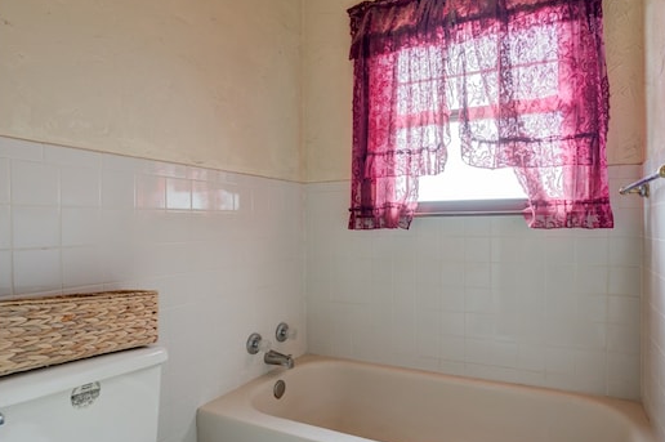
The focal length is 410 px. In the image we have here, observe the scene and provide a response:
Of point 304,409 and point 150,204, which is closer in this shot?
point 150,204

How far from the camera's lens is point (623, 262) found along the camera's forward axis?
1531 millimetres

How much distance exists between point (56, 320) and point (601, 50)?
196 cm

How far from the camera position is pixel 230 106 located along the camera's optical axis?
5.83ft

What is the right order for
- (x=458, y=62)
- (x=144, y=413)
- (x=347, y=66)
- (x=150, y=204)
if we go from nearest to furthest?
1. (x=144, y=413)
2. (x=150, y=204)
3. (x=458, y=62)
4. (x=347, y=66)

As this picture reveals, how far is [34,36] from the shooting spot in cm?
117

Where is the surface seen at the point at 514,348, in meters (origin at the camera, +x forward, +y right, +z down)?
(1.72, 0.79, 0.55)

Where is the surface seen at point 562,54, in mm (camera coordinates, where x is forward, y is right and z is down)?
(1573, 900, -648)

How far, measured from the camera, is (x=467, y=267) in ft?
5.93

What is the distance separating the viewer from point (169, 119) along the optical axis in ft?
4.99

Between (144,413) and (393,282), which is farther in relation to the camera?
(393,282)

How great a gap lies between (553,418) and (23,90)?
2.07 meters

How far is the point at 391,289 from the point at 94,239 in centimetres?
125

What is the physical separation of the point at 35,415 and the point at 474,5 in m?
2.01

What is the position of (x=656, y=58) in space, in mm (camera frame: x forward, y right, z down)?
(1309, 1072, -536)

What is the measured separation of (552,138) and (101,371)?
168cm

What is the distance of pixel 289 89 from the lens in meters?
2.13

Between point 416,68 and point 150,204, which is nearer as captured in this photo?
point 150,204

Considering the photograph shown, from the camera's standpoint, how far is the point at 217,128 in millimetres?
1708

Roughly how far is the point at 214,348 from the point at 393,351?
0.84 metres

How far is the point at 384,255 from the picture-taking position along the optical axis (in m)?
2.00

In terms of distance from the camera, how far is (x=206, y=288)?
163 cm

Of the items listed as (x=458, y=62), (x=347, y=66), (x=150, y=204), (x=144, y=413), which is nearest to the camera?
(x=144, y=413)
